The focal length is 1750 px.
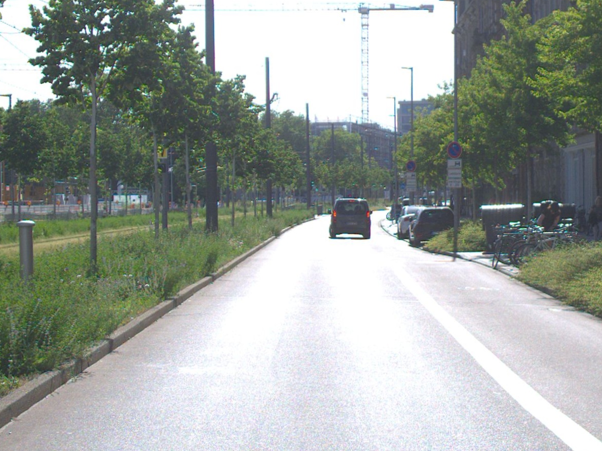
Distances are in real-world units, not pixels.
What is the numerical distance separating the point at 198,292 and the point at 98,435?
1584 cm

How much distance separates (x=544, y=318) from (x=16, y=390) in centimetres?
1322

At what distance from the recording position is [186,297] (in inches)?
1016

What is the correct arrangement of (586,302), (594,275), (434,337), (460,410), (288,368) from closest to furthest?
1. (460,410)
2. (288,368)
3. (434,337)
4. (586,302)
5. (594,275)

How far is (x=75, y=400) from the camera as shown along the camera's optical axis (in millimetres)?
13496

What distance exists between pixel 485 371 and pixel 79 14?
449 inches

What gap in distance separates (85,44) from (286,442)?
15388 millimetres

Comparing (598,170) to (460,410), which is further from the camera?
(598,170)

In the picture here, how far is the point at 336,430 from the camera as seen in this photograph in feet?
39.6

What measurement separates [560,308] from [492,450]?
1708cm

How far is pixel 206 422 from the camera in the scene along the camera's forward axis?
12331 mm

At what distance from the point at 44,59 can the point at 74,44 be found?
549 millimetres

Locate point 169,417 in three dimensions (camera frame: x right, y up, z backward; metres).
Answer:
(-0.94, -1.37, -12.63)

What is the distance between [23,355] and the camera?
14.5 meters

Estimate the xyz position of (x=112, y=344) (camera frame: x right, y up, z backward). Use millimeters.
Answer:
(-1696, -1070, -15881)

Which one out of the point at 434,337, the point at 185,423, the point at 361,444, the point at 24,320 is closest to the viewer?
the point at 361,444

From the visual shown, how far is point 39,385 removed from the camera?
1376 cm

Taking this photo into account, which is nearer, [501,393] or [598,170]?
[501,393]

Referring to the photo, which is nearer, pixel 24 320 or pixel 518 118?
pixel 24 320

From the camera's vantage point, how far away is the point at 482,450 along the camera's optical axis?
11083 millimetres

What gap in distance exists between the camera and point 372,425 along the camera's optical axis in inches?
487

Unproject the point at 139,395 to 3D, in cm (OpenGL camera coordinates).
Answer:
(-129, -135, -1407)

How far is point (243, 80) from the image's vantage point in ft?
184
